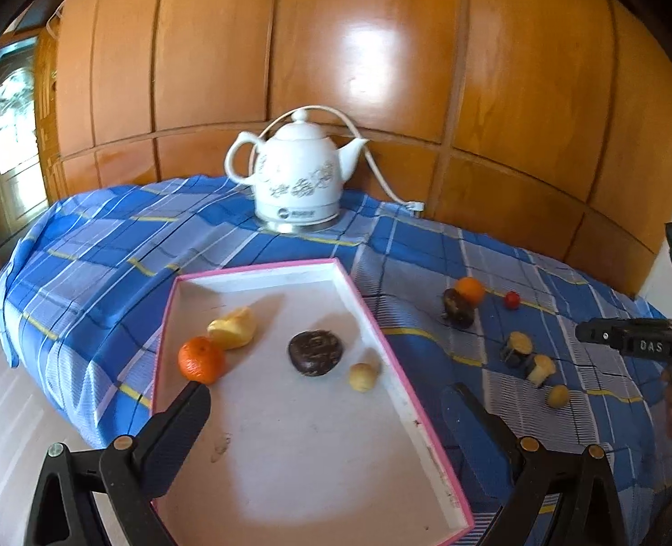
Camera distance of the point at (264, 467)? 15.1cm, roughly.
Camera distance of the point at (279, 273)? 31.0cm, roughly.
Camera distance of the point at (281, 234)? 42.8cm, roughly.
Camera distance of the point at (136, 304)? 23.8cm, roughly.
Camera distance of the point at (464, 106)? 43.8cm, roughly.
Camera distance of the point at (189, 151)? 63.0cm, roughly.
